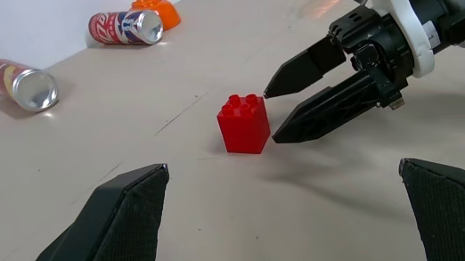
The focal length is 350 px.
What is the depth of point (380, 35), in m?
0.217
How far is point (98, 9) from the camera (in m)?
0.676
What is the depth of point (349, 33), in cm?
22.7
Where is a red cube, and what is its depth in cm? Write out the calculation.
Location: (243, 125)
Edges: (242, 96), (245, 154)
Apparent size = sqrt((245 - 242)^2 + (154 - 96)^2) = 58 px
Physical size ≈ 4.7 cm
Depth = focal length * physical size / apparent size = 350 * 4.7 / 58 = 28.4 cm
